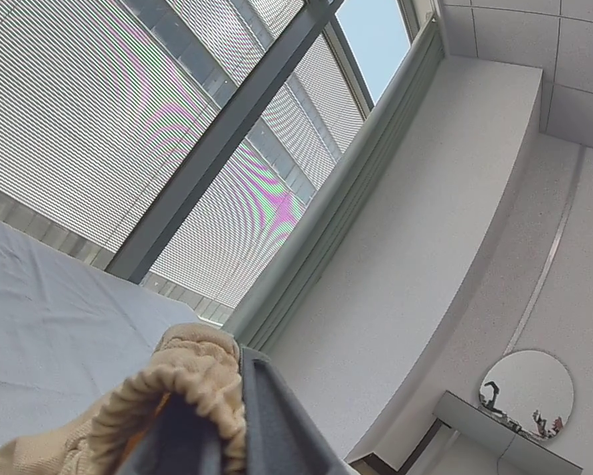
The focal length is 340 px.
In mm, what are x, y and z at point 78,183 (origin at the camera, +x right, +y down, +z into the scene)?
(-798, -181, 1092)

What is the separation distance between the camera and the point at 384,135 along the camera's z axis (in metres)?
2.190

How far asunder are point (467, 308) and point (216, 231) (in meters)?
1.966

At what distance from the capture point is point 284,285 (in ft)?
6.471

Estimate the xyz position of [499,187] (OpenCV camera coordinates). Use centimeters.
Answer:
(127.1, -26.9, 203.8)

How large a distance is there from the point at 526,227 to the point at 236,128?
93.97 inches

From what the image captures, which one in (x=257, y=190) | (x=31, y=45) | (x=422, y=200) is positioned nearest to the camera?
(x=31, y=45)

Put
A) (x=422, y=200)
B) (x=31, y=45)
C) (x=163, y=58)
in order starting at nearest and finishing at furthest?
1. (x=31, y=45)
2. (x=163, y=58)
3. (x=422, y=200)

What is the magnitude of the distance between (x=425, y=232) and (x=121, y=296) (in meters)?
1.735

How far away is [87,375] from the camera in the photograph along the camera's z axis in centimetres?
57.6

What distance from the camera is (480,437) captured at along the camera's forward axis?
1.875 m

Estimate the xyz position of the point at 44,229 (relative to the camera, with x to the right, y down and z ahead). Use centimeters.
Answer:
(-91.3, 0.1, 105.6)

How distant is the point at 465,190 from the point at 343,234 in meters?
0.818

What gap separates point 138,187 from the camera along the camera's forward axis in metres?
1.302

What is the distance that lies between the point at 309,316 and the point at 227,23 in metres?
1.691

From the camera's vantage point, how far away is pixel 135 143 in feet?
3.968

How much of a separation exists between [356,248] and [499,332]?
49.86 inches

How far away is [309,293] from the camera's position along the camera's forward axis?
2212 mm

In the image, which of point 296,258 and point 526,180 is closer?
point 296,258

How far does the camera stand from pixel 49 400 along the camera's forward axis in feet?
1.440

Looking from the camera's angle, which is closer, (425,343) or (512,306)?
(425,343)

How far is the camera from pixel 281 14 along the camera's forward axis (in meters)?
1.493

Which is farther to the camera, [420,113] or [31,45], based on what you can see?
[420,113]
